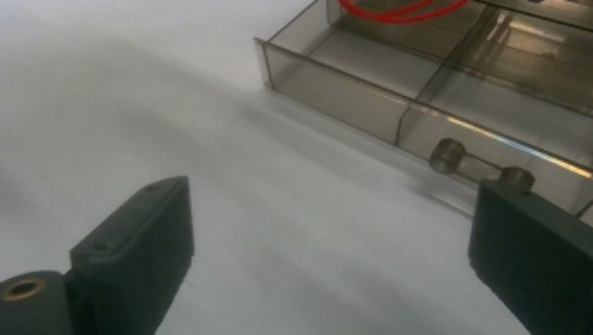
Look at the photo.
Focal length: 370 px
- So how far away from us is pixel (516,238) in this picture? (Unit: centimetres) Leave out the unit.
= 7
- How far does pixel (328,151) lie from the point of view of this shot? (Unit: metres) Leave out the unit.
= 0.17
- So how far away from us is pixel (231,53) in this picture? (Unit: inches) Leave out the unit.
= 9
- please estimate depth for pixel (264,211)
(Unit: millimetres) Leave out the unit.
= 156
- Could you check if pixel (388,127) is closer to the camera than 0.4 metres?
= yep
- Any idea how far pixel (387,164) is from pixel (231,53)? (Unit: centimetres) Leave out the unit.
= 12
